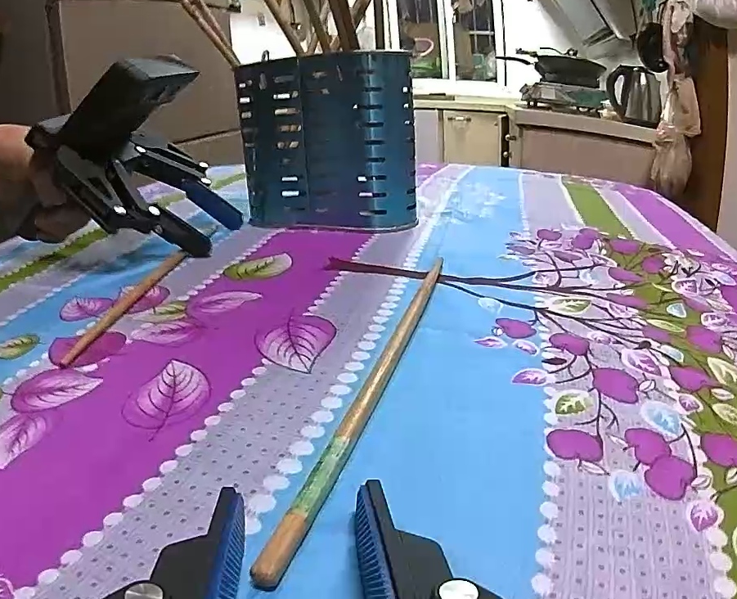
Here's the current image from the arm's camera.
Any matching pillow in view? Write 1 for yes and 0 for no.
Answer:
0
What distance is point <466, 485> from the camera at? Answer in inches.
Answer:
5.4
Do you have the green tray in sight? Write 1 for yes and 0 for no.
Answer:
0
What is the distance between the camera and the blue holder? Answer in inches. It may not be in the frame, in which case answer "can't see it".
Answer:
14.8
how about the table at <667, 547>, is it farther than 7 in from the camera
Write 1 for yes and 0 for no. It may not be in the frame, in which case answer "can't see it".
Answer:
0.
